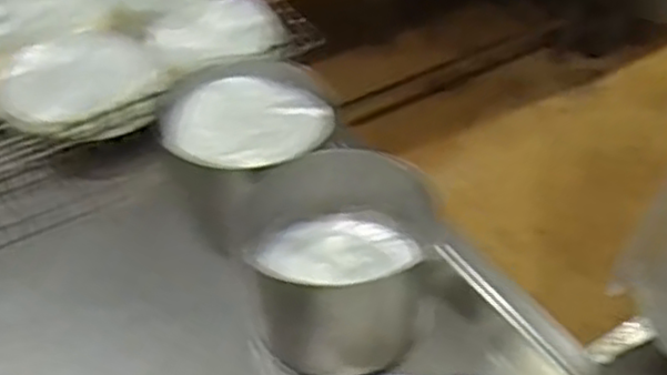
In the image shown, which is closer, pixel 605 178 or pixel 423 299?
pixel 423 299

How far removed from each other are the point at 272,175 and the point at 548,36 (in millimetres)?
1799

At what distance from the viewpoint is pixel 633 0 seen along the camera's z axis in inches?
88.83

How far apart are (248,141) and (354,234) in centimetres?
11.9

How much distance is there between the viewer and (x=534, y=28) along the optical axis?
224.6 centimetres

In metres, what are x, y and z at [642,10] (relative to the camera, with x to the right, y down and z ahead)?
(0.862, -0.490, 2.233)

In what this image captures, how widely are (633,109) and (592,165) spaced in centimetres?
21.2

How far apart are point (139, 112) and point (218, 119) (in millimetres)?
122

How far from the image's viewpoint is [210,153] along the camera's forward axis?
2.102 feet

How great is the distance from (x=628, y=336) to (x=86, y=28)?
90.6 centimetres

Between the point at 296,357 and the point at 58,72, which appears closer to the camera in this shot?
the point at 296,357

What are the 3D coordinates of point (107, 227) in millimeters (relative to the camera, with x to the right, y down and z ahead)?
(-204, 37, 712)

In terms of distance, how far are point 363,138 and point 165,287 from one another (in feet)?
4.78

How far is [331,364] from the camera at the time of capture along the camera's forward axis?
579mm

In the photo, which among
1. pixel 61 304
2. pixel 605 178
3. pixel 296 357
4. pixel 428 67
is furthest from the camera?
pixel 428 67

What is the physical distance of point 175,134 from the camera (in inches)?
26.05

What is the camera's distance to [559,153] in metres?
2.01

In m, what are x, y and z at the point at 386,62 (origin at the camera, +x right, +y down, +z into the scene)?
(0.141, -0.326, 2.112)

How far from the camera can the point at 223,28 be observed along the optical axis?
0.86 m

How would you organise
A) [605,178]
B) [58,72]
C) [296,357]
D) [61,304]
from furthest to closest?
[605,178]
[58,72]
[61,304]
[296,357]

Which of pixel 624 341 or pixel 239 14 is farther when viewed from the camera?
pixel 624 341

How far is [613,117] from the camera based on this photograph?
6.743ft

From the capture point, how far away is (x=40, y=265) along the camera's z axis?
0.69 metres
